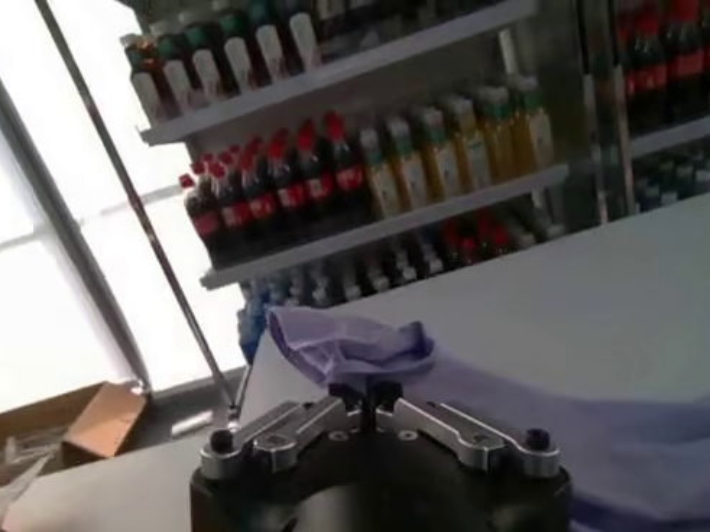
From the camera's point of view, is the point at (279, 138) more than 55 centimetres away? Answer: yep
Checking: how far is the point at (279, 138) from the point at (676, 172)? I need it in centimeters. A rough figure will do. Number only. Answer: 97
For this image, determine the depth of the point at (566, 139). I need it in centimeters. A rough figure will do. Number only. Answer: 106
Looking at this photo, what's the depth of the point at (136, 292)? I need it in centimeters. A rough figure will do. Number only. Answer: 182
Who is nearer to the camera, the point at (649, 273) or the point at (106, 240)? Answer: point at (649, 273)
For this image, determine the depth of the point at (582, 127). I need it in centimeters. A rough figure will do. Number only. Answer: 100
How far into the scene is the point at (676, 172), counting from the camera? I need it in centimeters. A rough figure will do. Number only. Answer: 118
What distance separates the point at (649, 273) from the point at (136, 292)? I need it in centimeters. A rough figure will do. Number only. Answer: 176
